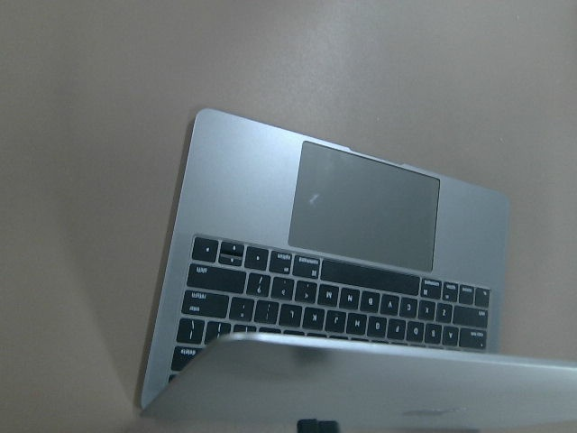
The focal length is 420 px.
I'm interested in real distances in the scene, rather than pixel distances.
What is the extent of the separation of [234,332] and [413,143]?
22.9 centimetres

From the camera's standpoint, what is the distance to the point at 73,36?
28.7 centimetres

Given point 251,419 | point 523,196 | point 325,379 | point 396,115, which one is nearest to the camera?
point 325,379

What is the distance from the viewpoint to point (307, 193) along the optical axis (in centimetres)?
33.3

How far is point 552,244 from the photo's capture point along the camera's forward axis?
1.434 ft

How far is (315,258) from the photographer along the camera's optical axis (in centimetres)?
32.8

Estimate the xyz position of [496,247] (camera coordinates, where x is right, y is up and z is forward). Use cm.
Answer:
(19.8, -2.7, 40.0)

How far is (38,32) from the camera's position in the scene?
279mm

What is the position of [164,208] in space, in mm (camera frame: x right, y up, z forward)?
(-88, 7, 298)

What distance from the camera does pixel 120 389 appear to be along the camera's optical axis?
0.908ft

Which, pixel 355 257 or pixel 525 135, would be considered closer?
pixel 355 257

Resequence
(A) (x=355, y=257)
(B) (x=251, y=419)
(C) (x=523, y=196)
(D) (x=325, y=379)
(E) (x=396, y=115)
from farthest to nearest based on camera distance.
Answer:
1. (C) (x=523, y=196)
2. (E) (x=396, y=115)
3. (A) (x=355, y=257)
4. (B) (x=251, y=419)
5. (D) (x=325, y=379)

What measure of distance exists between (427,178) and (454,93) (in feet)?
0.320

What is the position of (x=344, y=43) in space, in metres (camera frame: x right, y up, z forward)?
(0.049, 0.153, 0.367)

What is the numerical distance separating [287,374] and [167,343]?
142mm

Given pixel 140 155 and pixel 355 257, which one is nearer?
pixel 140 155

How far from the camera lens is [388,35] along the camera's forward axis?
0.385 metres

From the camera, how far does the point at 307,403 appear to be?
23.3 centimetres

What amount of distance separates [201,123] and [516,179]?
0.320 m

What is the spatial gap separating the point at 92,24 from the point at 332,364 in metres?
0.280

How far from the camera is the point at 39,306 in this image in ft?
0.868

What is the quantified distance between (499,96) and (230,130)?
291mm
